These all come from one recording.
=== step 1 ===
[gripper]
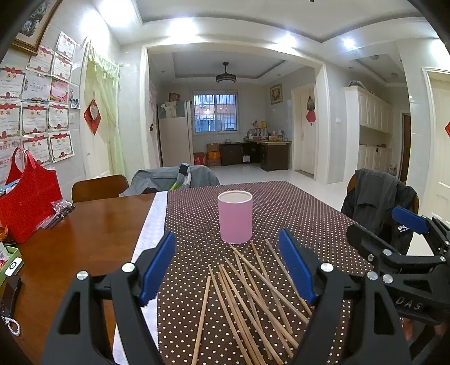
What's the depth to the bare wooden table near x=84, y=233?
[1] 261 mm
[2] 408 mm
[2] 408 mm
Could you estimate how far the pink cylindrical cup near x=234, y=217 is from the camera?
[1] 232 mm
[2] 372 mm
[2] 372 mm
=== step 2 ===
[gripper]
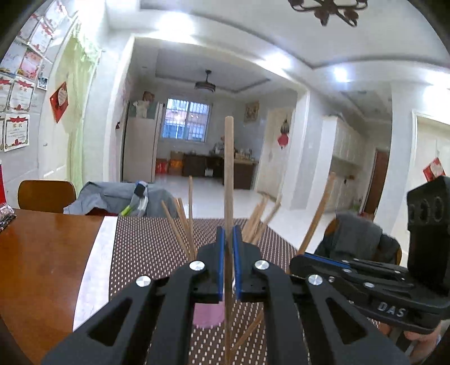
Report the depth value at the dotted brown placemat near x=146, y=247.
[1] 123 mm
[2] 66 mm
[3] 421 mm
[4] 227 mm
[3] 421 mm
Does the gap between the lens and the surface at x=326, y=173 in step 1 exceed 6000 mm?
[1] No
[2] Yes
[1] No
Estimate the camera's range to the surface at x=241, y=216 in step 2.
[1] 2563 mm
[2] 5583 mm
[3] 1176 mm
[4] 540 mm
[1] 2563 mm
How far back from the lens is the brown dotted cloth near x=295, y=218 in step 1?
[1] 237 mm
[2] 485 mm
[2] 485 mm
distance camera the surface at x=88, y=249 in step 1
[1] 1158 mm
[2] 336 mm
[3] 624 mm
[2] 336 mm
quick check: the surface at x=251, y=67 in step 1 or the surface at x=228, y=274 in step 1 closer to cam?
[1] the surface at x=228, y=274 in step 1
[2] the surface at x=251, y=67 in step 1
[1] the surface at x=228, y=274 in step 1
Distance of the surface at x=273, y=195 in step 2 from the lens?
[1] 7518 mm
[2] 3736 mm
[2] 3736 mm
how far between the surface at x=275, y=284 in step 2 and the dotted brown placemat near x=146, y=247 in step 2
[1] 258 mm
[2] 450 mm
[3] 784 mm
[2] 450 mm
